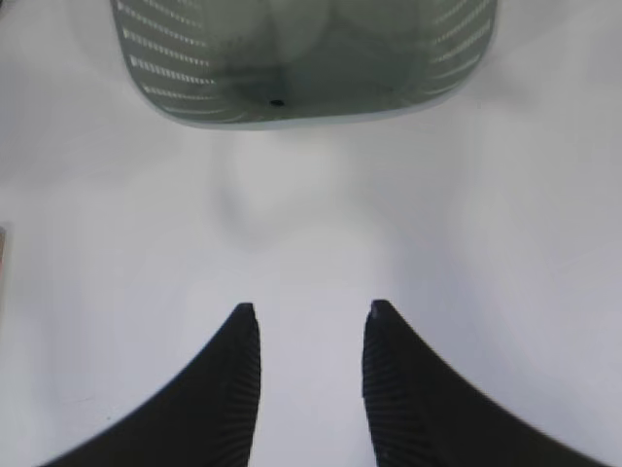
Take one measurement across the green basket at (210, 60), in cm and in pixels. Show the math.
Real size ~ 13.9 cm
Edges: (126, 61), (479, 61)
Size in pixels = 479 - 126 = 353 px
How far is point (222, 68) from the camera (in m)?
0.276
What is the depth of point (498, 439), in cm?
6.5
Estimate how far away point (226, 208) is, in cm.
28.7
